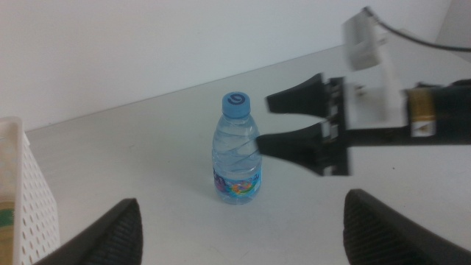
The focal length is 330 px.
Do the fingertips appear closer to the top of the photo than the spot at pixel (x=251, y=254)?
yes
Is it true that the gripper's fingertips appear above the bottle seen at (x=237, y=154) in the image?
no
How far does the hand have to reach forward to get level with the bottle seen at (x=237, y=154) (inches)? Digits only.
10.6
